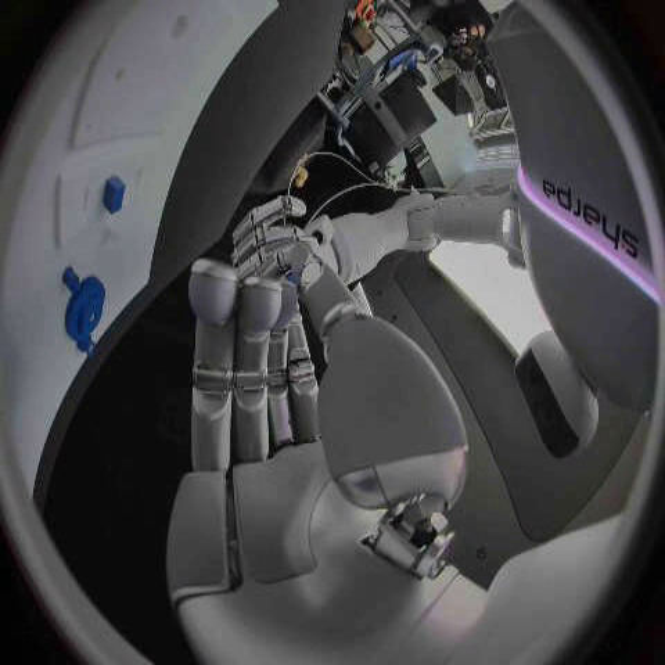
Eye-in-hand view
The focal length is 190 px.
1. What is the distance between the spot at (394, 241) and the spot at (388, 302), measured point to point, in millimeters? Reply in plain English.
The 3D distance between the spot at (394, 241) and the spot at (388, 302) comes to 2170 mm.
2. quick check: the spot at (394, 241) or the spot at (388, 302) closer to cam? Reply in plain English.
Out of the spot at (394, 241) and the spot at (388, 302), closest to the camera is the spot at (394, 241).
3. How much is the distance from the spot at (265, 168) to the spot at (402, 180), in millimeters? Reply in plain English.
Measured point to point, the spot at (265, 168) and the spot at (402, 180) are 1495 mm apart.
